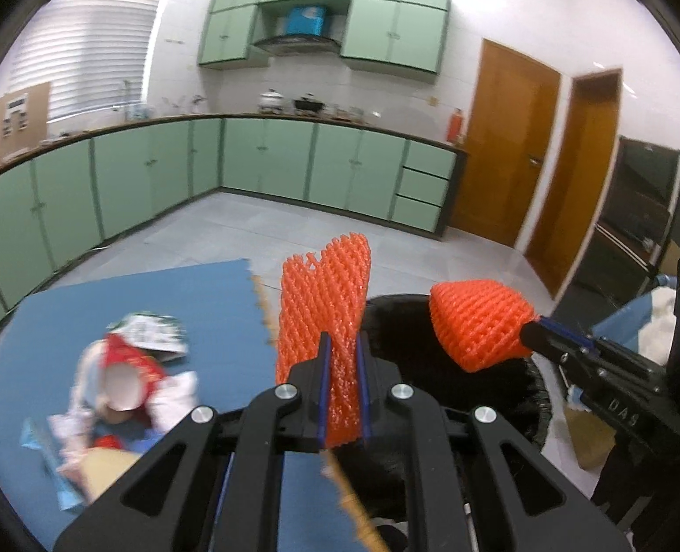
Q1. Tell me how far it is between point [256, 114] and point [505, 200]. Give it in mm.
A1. 2540 mm or so.

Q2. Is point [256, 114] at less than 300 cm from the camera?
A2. Yes.

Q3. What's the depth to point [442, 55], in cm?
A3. It's about 148.6 cm away.

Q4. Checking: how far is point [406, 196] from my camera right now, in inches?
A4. It's roughly 80.4 in from the lens.

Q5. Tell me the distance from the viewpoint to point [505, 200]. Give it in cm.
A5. I'd estimate 229.8 cm.

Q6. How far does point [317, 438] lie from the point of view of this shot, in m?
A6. That's 0.063 m.

